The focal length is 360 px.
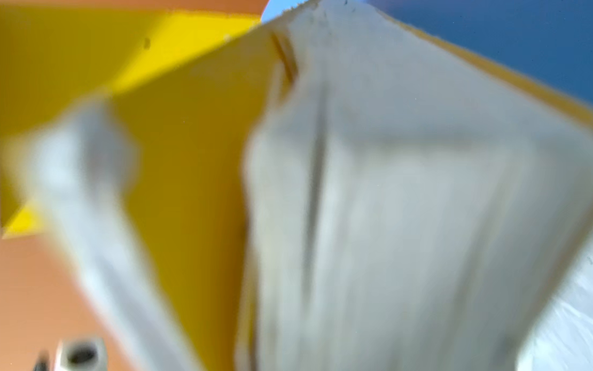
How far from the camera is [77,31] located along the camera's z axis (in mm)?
373

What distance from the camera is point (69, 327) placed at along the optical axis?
69.3cm

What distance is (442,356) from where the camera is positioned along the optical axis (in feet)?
0.230

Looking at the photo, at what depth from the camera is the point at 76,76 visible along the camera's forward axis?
1.223 feet

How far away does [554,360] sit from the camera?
282 millimetres

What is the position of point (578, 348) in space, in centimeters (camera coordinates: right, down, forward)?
(21.7, 11.7, 26.2)

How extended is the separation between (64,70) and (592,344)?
1.653ft

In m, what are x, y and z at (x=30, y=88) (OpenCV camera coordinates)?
(-0.243, -0.086, 0.360)

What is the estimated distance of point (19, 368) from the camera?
0.670 metres

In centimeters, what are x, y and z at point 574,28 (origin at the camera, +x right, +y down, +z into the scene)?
(9.4, -5.0, 10.7)

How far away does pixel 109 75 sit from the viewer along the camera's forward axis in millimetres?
383

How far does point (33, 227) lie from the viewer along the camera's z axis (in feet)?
1.190

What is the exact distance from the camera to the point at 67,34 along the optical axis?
37.0 cm
